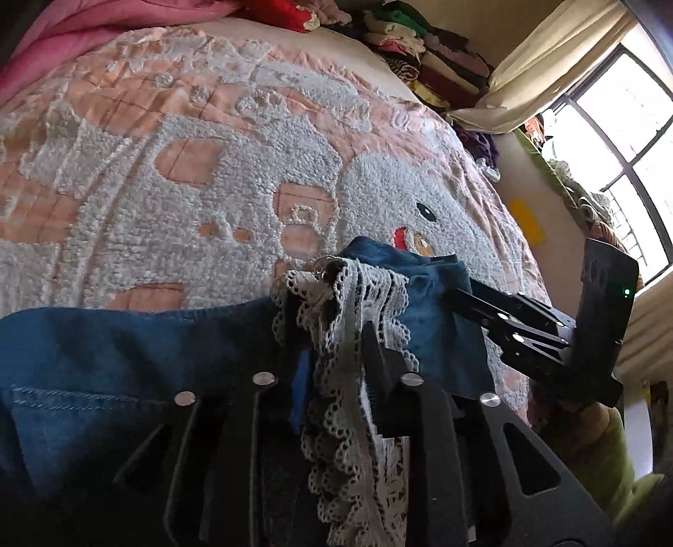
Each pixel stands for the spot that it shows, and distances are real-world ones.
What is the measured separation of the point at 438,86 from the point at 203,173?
1.80 m

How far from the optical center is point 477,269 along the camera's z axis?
10.64 inches

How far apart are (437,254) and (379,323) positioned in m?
0.15

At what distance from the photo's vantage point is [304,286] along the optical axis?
11.0 centimetres

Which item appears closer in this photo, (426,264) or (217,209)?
(217,209)

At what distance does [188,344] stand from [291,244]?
91 millimetres

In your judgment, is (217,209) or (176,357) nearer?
(176,357)

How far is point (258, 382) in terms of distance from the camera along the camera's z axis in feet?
0.24

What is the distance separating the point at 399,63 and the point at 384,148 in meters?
1.39

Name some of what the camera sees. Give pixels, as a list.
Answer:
- window (622, 126)
- green sleeve (605, 455)

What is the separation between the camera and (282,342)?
4.35 inches

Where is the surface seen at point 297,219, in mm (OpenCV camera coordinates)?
(-27, -34, 175)

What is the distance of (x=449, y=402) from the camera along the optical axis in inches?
2.61

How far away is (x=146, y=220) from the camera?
0.387 feet

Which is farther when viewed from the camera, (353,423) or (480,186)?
(480,186)

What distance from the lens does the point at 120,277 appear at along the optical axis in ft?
0.32

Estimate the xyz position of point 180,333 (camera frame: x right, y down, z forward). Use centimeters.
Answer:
(-6.5, 2.7, 9.2)

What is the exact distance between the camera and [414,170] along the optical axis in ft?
1.07
